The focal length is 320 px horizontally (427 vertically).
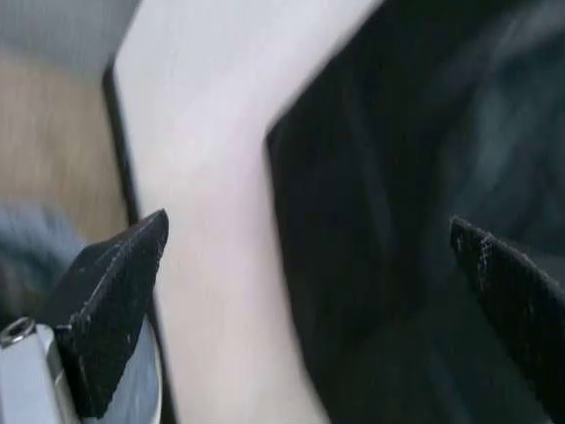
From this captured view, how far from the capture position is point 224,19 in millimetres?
488

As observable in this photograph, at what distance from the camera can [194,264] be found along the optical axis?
530mm

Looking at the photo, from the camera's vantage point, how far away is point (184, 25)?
55.5cm

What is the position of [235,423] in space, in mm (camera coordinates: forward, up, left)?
(469, -234, 70)

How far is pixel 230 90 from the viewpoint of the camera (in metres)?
0.479

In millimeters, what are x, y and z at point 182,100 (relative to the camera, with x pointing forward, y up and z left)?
(558, 148, 176)

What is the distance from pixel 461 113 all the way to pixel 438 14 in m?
0.066

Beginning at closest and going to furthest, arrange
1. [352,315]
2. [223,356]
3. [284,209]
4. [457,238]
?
[457,238]
[352,315]
[284,209]
[223,356]

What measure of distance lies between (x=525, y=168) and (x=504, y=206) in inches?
0.89

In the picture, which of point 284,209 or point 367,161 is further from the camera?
point 284,209

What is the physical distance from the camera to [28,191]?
22.62 inches

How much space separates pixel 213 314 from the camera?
19.61 inches

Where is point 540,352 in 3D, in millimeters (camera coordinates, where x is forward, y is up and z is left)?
(81, -26, -64)

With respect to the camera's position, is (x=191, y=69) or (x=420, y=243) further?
(x=191, y=69)

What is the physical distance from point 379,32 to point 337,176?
0.346ft

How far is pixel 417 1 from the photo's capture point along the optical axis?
0.899 feet

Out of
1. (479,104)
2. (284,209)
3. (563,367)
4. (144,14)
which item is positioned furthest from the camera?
(144,14)

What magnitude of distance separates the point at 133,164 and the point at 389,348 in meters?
0.592

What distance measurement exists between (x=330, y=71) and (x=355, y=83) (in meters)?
0.034

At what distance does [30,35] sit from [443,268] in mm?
878

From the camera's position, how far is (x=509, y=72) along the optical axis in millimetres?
229

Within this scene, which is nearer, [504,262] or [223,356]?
[504,262]

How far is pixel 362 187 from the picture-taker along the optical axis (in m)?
0.298
